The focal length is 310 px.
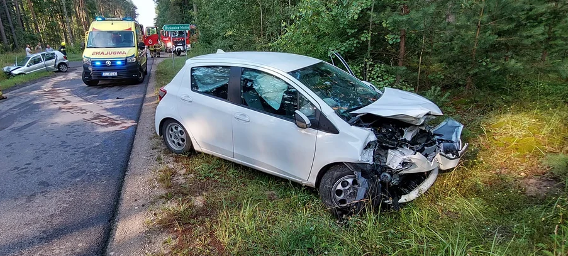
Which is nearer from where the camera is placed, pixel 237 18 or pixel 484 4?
pixel 484 4

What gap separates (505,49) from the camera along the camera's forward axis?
5.85 metres

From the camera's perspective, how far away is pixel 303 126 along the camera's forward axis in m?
3.30

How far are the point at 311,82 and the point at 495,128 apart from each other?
3.26 meters

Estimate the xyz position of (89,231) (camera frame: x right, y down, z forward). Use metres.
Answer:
(-2.03, 1.07, 2.94)

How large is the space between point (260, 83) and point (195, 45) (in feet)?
76.5

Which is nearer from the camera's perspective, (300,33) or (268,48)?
(300,33)

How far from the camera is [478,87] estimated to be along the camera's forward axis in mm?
6524

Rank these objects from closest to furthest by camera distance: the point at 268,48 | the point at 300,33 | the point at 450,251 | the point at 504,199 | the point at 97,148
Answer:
the point at 450,251, the point at 504,199, the point at 97,148, the point at 300,33, the point at 268,48

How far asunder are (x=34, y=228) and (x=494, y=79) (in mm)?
7487

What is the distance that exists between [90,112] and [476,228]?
8.19 m

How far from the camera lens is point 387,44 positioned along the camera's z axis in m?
7.07

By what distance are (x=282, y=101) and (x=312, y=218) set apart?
1.35m

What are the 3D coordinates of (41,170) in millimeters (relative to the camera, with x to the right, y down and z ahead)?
(-3648, 635, 4171)

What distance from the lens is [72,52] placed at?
33.3m

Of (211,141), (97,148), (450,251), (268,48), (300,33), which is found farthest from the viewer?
(268,48)

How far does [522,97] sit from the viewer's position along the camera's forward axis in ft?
20.2

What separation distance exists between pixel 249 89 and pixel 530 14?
196 inches

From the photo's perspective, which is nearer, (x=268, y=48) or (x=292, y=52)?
(x=292, y=52)

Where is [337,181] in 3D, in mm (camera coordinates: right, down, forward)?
(522, 552, 3296)

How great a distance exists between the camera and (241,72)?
156 inches

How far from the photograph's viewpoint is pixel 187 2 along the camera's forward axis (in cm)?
3771

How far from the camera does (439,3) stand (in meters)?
5.75
